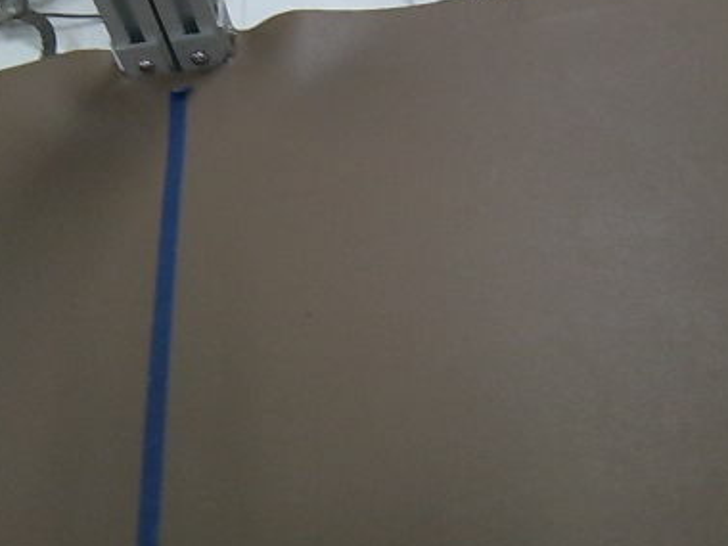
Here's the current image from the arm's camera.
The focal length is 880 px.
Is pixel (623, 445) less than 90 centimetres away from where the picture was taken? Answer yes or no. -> yes
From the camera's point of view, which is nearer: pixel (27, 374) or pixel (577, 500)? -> pixel (577, 500)
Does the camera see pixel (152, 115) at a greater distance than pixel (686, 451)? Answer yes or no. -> yes
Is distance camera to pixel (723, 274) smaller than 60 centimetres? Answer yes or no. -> yes
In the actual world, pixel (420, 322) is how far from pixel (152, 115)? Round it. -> about 19 centimetres
